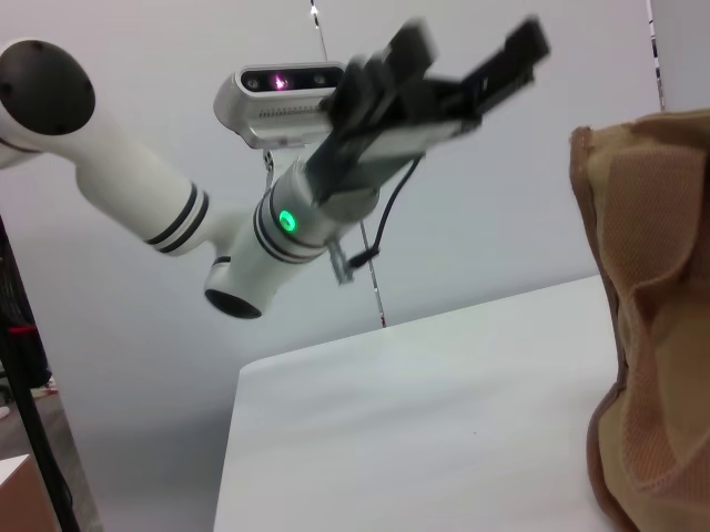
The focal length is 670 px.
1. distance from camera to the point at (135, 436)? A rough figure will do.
35 inches, roughly.
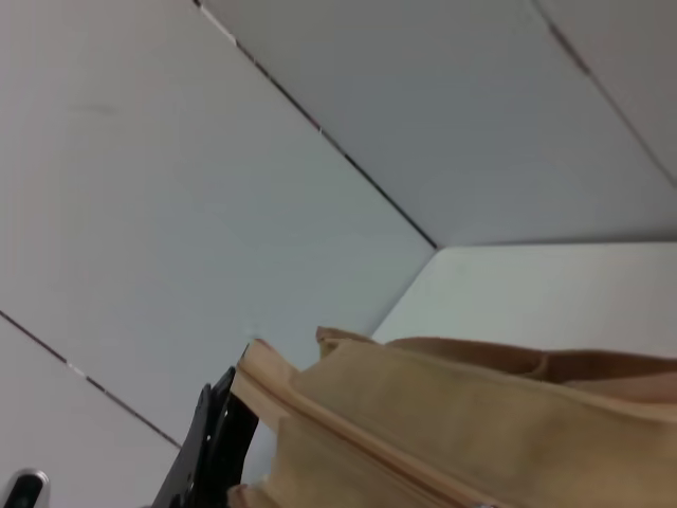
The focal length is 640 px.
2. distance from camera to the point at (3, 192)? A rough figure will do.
27 inches, roughly.
